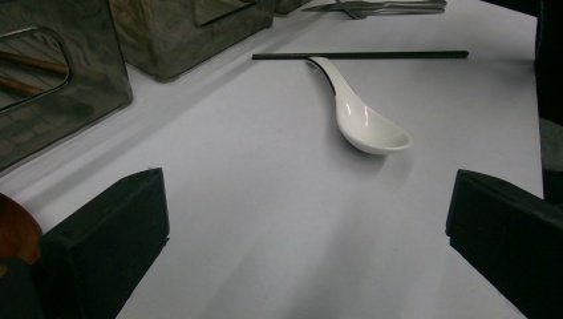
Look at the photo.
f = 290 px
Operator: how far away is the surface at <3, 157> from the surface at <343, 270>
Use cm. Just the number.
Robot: 17.9
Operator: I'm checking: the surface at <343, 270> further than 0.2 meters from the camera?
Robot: Nope
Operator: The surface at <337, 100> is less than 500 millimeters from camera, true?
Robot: Yep
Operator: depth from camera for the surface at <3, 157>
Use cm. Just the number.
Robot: 14.4
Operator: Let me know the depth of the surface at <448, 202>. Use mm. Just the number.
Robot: 180
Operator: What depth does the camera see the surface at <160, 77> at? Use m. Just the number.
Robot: 0.212
